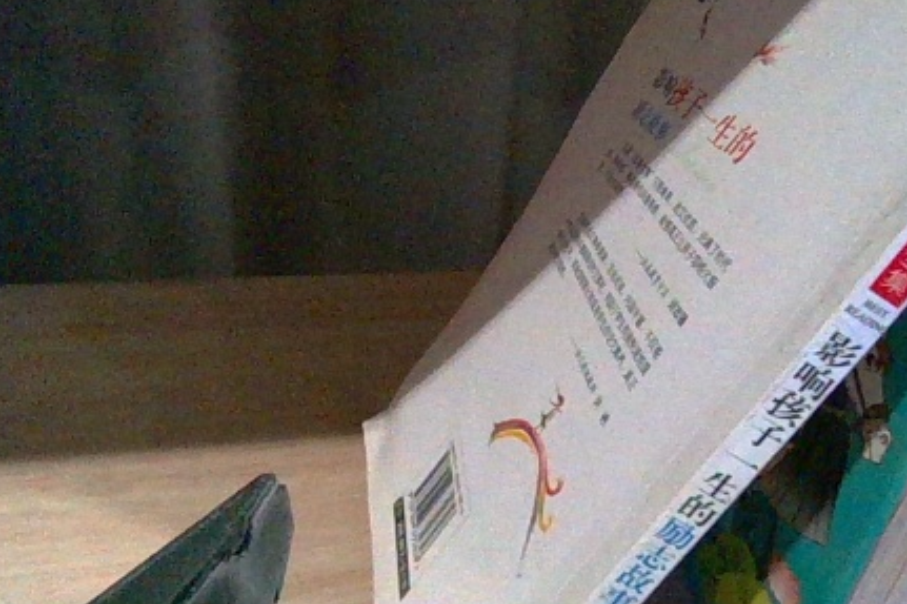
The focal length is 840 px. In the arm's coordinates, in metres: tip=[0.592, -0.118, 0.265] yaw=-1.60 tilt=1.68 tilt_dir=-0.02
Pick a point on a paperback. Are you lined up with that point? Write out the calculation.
Paperback: pixel (716, 350)
Spot straight below the gripper: below the image
Gap right in the image ~ 0.021 m
Gap up in the image ~ 0.050 m
Image right, in the arm's axes = (cos(yaw), sin(yaw)) = (cos(-1.60), sin(-1.60)) = (-0.029, -1.000)
Image up, in the arm's axes = (-sin(yaw), cos(yaw)) = (1.000, -0.029)
Move = gap right * image right + gap up * image up = 0.021 * (-0.029, -1.000) + 0.050 * (1.000, -0.029) = (0.049, -0.022) m
Target = tip + move = (0.592, -0.118) + (0.049, -0.022) = (0.641, -0.140) m
Length of the move = sqrt(0.049**2 + (-0.022)**2) = 0.054 m
Lined up (within 0.02 m)? 0.054 >= 0.02, so no
